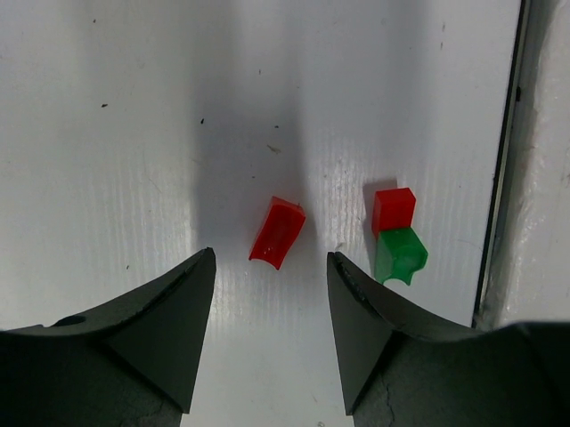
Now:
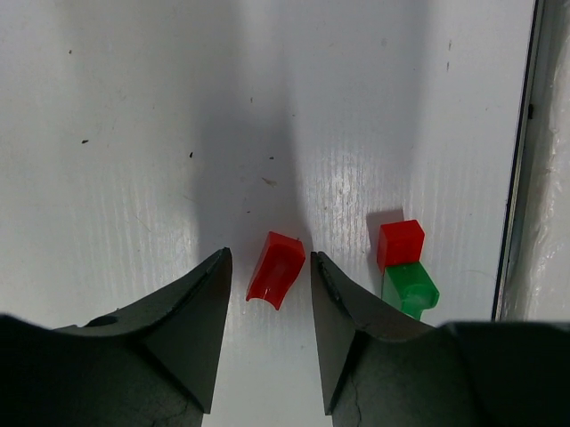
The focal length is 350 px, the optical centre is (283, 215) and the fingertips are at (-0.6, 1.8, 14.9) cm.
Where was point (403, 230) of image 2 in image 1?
[396, 197]
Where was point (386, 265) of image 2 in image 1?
[380, 229]
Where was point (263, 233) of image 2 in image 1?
[266, 198]
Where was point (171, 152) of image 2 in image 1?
[183, 119]
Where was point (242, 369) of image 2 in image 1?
[243, 328]
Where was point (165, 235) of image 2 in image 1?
[174, 196]
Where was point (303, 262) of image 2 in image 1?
[303, 223]
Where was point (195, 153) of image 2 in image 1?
[206, 120]
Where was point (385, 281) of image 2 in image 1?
[379, 244]
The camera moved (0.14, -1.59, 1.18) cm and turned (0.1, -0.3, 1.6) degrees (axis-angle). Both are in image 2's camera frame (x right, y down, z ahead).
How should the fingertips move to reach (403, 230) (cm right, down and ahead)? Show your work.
In image 1: (396, 197)
Lens distortion: small
With the camera's turn undone = (396, 197) rotated by (-0.1, 0.3, -1.6) degrees = (397, 194)
Disparity in y = 194 - 230 = -36 px
Pixels from centre = 194 - 215 = -21 px
Depth = (focal length * move down - pixels from centre * move ahead) / disparity = (350 * (-1.59) - (-21) * 1.18) / (-36) = (-556.5 - (-24.78)) / (-36) = -531.72 / (-36) = 14.8 cm
Right of the camera = (x - centre x) * depth / focal length = (403 - 283) * 14.8 / 350 = 5.1 cm
Down from the camera = (y - centre y) * depth / focal length = (230 - 215) * 14.8 / 350 = 0.6 cm
From the fingertips = (right, down, depth) - fingertips = (5.1, 0.6, 14.8) - (-0.6, 1.8, 14.9) = (5.7, -1.2, -0.1) cm
Between the fingers? no
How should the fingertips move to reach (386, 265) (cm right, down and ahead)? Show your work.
In image 1: (380, 229)
Lens distortion: small
With the camera's turn undone = (380, 229) rotated by (-0.1, 0.3, -1.6) degrees = (382, 227)
Disparity in y = 227 - 265 = -38 px
Pixels from centre = 227 - 215 = 12 px
Depth = (focal length * move down - pixels from centre * move ahead) / disparity = (350 * (-1.59) - 12 * 1.18) / (-38) = (-556.5 - 14.16) / (-38) = -570.66 / (-38) = 15.0 cm
Right of the camera = (x - centre x) * depth / focal length = (386 - 283) * 15.0 / 350 = 4.4 cm
Down from the camera = (y - centre y) * depth / focal length = (265 - 215) * 15.0 / 350 = 2.1 cm
From the fingertips = (right, down, depth) - fingertips = (4.4, 2.1, 15.0) - (-0.6, 1.8, 14.9) = (5.0, 0.3, 0.1) cm
Between the fingers? no
